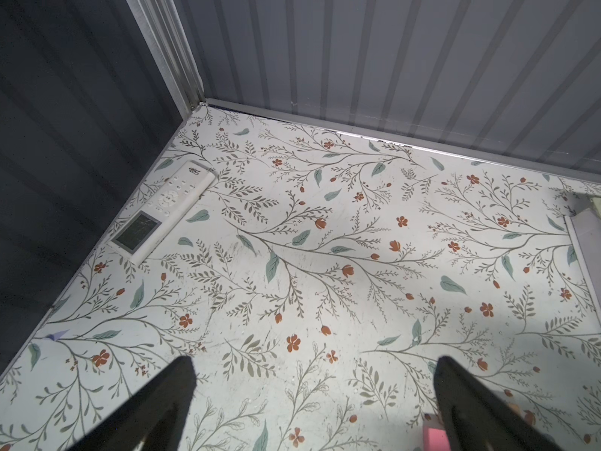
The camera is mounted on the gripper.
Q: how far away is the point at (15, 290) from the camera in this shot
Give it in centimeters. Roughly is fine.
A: That's 32 cm.
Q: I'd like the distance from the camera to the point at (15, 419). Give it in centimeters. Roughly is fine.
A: Maybe 26 cm.
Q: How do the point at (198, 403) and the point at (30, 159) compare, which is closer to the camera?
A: It looks like the point at (198, 403) is nearer.
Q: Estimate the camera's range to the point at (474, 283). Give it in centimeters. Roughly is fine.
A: Around 31 cm.
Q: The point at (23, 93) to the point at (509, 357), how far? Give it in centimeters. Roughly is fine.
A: Around 60 cm, point to point.
